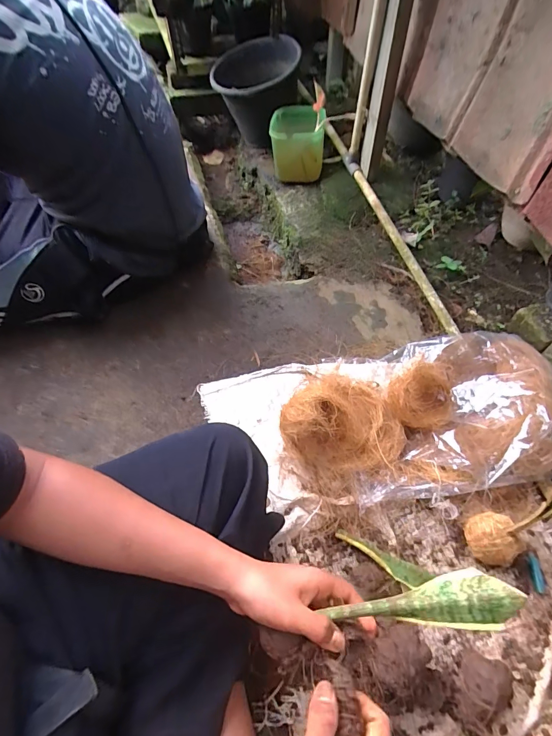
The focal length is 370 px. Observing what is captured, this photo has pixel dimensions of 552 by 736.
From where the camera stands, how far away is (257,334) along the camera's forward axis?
2.797 ft

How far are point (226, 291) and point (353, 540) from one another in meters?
0.608

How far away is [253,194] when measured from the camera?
50.73 inches

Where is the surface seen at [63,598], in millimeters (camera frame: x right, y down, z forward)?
(-217, 234, 377)

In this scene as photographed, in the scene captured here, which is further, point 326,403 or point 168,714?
point 326,403

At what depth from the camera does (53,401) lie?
2.534ft

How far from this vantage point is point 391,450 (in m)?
0.638

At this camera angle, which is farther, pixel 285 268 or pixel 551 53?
pixel 285 268

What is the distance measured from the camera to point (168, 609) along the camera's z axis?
1.356ft

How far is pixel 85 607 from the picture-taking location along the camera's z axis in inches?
15.03

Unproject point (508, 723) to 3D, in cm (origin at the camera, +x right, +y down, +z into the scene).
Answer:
(31.0, 47.3, 49.4)

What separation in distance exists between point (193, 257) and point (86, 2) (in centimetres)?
44.5

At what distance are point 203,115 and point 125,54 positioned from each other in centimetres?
92.2

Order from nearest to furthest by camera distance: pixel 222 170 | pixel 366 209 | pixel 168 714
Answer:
pixel 168 714 < pixel 366 209 < pixel 222 170

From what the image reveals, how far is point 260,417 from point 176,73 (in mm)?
1077

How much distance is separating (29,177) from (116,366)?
37.6 centimetres

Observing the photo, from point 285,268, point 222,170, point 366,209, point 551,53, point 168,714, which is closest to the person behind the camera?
point 168,714

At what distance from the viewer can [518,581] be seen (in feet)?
1.882

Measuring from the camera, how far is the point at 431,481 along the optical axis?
0.608m

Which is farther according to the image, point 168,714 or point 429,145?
point 429,145

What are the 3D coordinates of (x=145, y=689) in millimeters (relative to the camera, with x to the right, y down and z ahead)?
(-143, 352, 406)

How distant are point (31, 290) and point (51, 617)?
2.079 ft

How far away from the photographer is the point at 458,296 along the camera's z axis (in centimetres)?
90.8
